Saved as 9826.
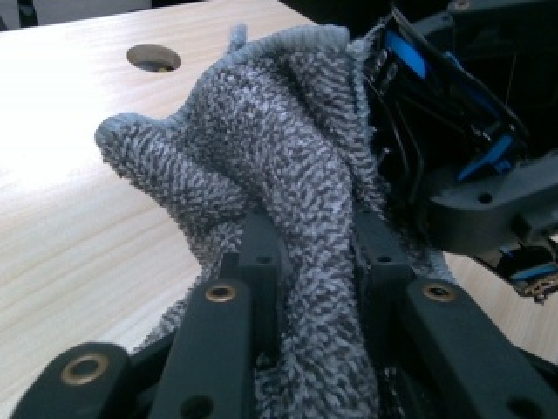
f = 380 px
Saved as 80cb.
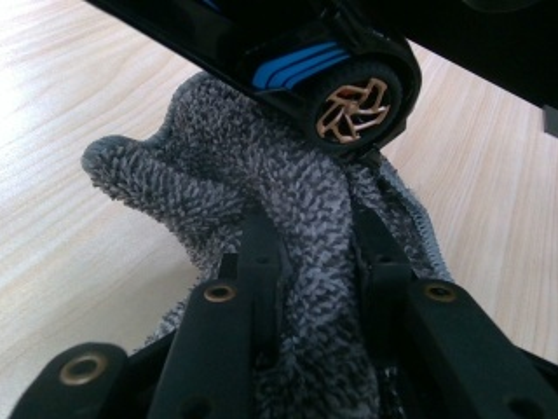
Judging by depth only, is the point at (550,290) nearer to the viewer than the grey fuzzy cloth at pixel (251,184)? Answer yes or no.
no

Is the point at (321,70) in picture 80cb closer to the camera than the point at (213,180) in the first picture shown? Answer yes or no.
yes

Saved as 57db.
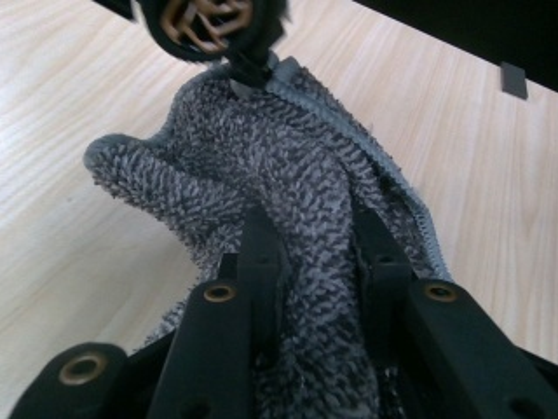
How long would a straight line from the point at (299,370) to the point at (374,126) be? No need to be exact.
approximately 0.20 meters

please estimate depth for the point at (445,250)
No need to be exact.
approximately 0.20 meters

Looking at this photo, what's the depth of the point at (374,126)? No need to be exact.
approximately 0.24 meters

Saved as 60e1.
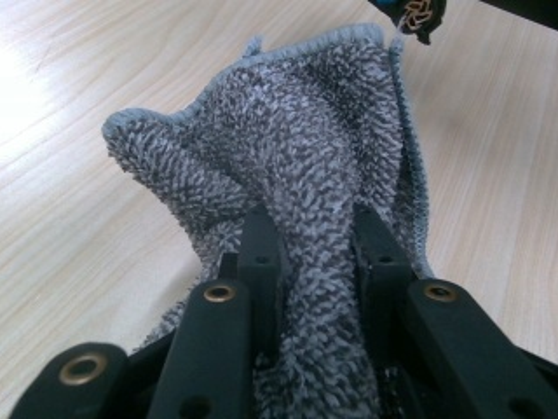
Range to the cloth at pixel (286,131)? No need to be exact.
approximately 0.10 meters

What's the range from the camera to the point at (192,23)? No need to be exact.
approximately 0.28 meters

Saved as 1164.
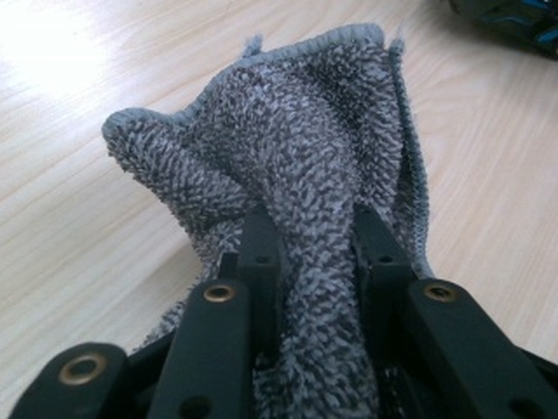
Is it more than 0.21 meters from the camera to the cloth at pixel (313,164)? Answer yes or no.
no

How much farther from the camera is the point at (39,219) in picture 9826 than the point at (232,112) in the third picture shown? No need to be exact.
0.12 meters

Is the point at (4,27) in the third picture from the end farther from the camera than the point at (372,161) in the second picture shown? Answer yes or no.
yes

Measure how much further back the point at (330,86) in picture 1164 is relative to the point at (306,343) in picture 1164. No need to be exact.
approximately 0.03 meters

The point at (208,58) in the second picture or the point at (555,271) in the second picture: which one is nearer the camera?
the point at (208,58) in the second picture

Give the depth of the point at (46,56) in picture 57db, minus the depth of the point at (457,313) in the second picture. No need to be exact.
0.15 meters

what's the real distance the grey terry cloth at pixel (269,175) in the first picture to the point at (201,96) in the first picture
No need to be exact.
approximately 0.03 meters

